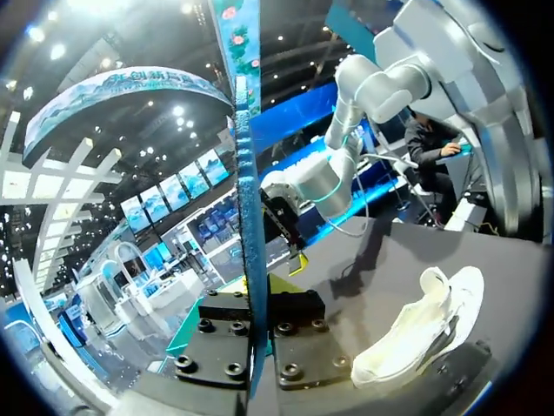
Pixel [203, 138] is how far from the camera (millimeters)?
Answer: approx. 6081 mm
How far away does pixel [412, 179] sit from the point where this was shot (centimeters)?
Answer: approx. 149.2 cm
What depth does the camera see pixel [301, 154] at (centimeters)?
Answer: approx. 246.3 cm
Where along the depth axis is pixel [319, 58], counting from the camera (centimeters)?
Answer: approx. 484.0 cm
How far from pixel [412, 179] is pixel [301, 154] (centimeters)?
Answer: approx. 150.0 cm
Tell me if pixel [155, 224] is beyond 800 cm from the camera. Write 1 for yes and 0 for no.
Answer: 0
